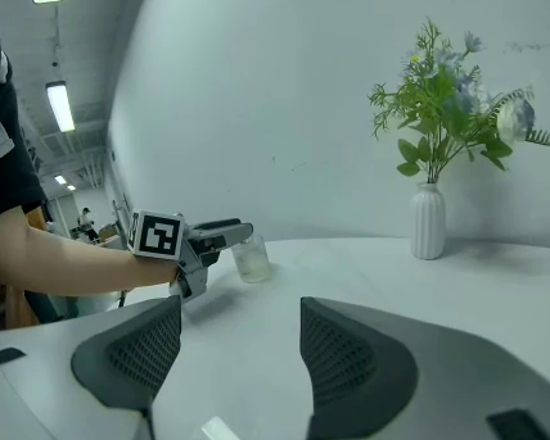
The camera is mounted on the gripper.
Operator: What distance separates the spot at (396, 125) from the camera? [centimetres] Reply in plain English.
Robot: The distance between the lens and the spot at (396, 125) is 32.8 centimetres.
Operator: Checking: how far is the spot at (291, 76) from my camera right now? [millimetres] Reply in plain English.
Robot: From the viewpoint of this photo, the spot at (291, 76) is 403 millimetres away.
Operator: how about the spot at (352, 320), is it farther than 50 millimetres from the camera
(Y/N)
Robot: Y.
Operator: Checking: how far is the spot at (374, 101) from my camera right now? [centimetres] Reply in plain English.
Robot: The depth of the spot at (374, 101) is 33.3 centimetres.
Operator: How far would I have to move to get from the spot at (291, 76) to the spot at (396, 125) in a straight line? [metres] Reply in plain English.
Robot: The spot at (396, 125) lies at a distance from the spot at (291, 76) of about 0.264 metres.
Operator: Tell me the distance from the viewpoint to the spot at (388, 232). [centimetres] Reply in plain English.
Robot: The estimated depth of the spot at (388, 232) from the camera is 41.6 centimetres.
